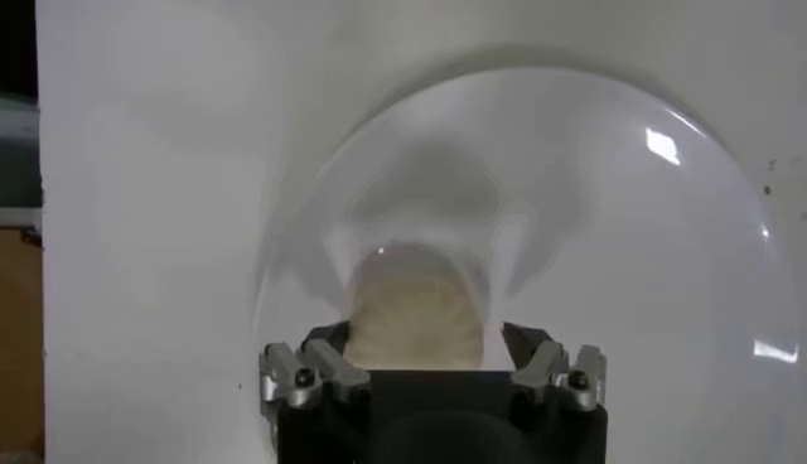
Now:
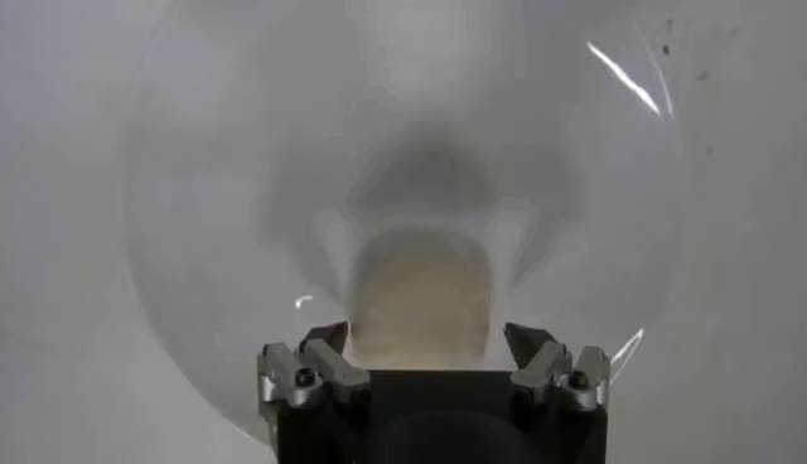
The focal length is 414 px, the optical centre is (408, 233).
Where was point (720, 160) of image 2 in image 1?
out of view
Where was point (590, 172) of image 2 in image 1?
[690, 310]
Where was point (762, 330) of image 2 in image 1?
out of view
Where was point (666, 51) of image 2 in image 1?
[767, 191]
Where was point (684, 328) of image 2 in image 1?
out of view
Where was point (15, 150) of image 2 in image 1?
[155, 293]
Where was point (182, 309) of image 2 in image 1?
hidden
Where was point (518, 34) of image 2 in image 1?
[625, 182]
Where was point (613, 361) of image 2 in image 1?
out of view
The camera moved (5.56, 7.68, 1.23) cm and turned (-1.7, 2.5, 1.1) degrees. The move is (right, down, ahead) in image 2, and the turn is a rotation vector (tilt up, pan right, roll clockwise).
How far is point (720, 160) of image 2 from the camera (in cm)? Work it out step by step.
In image 1: out of view, so can't triangulate
Depth by eye ≈ 26.9 cm
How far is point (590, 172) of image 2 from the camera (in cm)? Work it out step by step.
In image 1: (690, 310)
Lens distortion: small
Without the rotation = (690, 310) rotated by (1.7, -2.5, -1.1) degrees = (664, 290)
Parallax in y = 290 - 172 = 118 px
Pixels from centre = 290 - 233 = 57 px
Depth = (focal length * move down - pixels from centre * move ahead) / parallax = (414 * 7.68 - 57 * 1.23) / 118 = (3179.52 - 70.11) / 118 = 3109.41 / 118 = 26.4 cm
